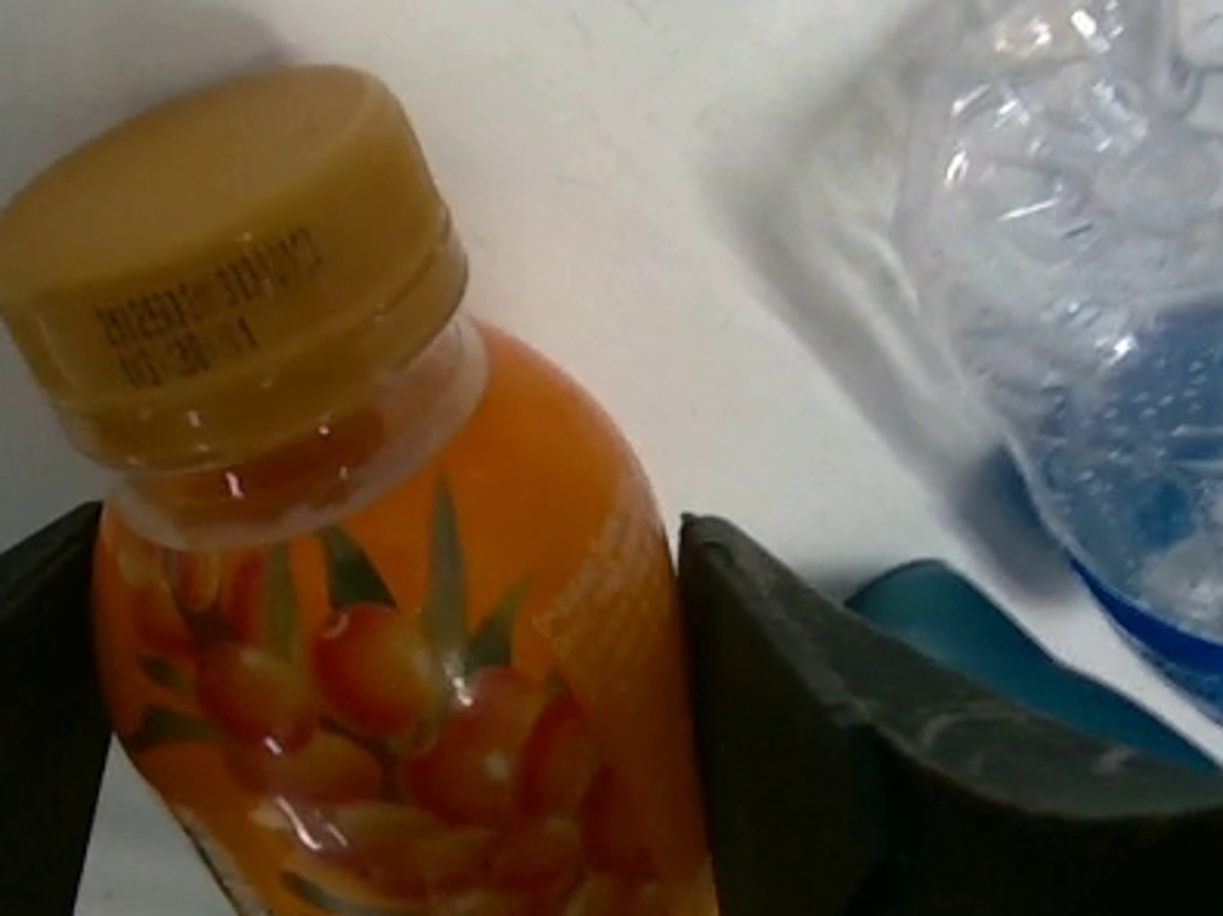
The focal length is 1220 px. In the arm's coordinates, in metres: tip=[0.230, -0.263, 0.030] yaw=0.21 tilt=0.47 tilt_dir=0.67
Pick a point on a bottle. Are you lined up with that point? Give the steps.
Bottle: pixel (385, 592)
Where the gripper would land: (403, 538)
Error right in the image ~ -0.015 m
Error up in the image ~ 0.032 m, ignoring height (the point only appears below the landing spot because of the viewpoint)
Image right, in the arm's axes = (cos(yaw), sin(yaw)) = (cos(0.21), sin(0.21)) = (0.978, 0.208)
Image up, in the arm's axes = (-sin(yaw), cos(yaw)) = (-0.208, 0.978)
Move = error right * image right + error up * image up = -0.015 * (0.978, 0.208) + 0.032 * (-0.208, 0.978) = (-0.021, 0.028) m
New position = tip + move = (0.230, -0.263) + (-0.021, 0.028) = (0.209, -0.235) m
Length of the move = sqrt((-0.021)**2 + 0.028**2) = 0.035 m
Lined up (within 0.02 m)? 0.035 >= 0.02, so no
